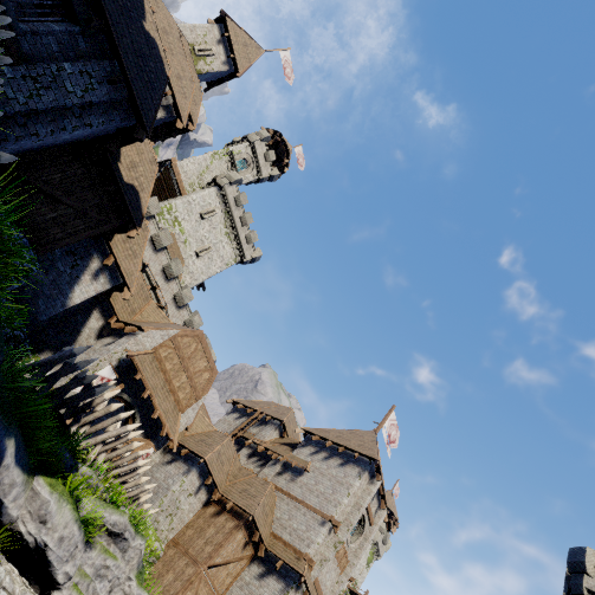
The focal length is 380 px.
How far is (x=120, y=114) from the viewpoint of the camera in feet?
37.0

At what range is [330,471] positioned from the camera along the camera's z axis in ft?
89.6

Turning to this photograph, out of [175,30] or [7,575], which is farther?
[175,30]

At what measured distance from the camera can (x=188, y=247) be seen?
143 ft

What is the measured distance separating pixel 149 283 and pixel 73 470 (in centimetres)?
2610

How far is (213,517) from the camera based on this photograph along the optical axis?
72.5 ft

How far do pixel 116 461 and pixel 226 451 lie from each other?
520 inches

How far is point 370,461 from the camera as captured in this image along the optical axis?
27.5 metres

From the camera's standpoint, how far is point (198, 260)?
44793 mm

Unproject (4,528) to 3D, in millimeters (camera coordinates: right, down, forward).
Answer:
(-6314, 4970, 7620)

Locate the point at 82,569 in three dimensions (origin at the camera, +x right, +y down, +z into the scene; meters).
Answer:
(-5.72, 7.23, 9.49)

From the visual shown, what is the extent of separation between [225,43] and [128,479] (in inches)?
1164

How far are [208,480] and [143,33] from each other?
72.8 feet

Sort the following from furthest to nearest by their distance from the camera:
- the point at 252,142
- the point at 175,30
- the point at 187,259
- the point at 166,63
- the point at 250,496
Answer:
1. the point at 252,142
2. the point at 187,259
3. the point at 250,496
4. the point at 175,30
5. the point at 166,63

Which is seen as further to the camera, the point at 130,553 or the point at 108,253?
the point at 108,253

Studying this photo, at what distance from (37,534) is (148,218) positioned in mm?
29572

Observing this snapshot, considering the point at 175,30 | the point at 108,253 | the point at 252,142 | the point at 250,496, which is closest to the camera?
the point at 108,253

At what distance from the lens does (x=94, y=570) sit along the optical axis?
9727 mm

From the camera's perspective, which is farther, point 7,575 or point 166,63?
point 166,63

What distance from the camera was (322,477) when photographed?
1062 inches

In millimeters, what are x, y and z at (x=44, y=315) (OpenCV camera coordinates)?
(-10652, 761, 15290)

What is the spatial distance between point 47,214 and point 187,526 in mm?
19111

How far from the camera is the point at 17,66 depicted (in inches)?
358
